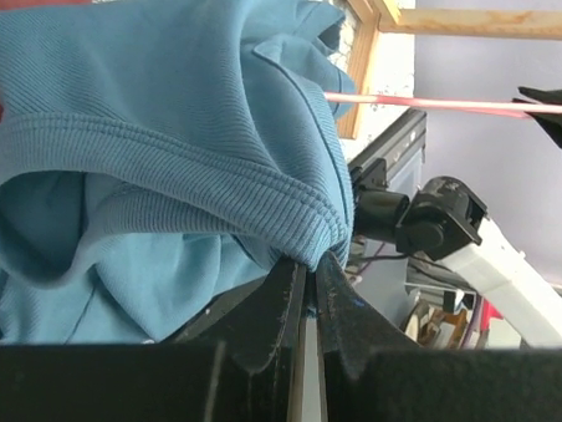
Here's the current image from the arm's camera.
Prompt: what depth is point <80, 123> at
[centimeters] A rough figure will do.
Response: 15 centimeters

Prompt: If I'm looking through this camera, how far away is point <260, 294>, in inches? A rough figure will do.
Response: 4 inches

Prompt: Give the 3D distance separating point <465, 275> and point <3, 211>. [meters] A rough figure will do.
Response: 0.46 meters

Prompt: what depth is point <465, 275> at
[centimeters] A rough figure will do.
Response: 53 centimeters

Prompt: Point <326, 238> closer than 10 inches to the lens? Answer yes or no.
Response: yes

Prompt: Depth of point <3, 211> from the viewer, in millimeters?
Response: 214 millimeters

